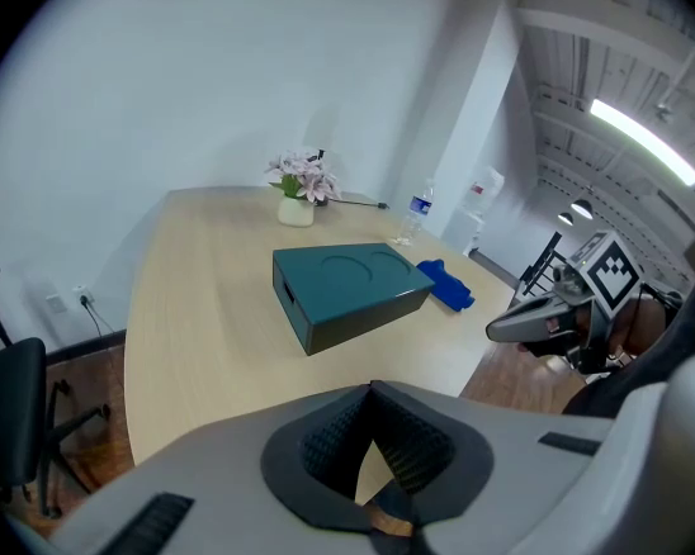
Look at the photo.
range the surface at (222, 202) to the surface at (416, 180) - 116.1 centimeters
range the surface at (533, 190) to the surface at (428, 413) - 563.8 centimeters
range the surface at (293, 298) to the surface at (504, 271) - 512.4 centimeters
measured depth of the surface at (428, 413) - 5.8 centimeters
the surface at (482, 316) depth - 39.1 centimeters
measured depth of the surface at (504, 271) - 369.4 centimeters
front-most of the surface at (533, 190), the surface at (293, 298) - the surface at (293, 298)
